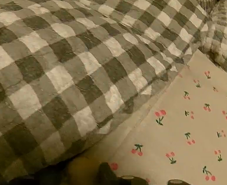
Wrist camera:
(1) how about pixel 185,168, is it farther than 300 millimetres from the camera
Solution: no
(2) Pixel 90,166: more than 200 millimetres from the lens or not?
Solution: no
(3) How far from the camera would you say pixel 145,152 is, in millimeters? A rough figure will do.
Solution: 186 millimetres
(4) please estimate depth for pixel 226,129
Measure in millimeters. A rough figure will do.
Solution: 236 millimetres
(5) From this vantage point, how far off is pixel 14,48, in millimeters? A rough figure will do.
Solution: 136 millimetres
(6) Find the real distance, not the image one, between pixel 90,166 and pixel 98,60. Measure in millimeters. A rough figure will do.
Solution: 80 millimetres
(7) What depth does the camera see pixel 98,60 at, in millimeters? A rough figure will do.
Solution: 171 millimetres
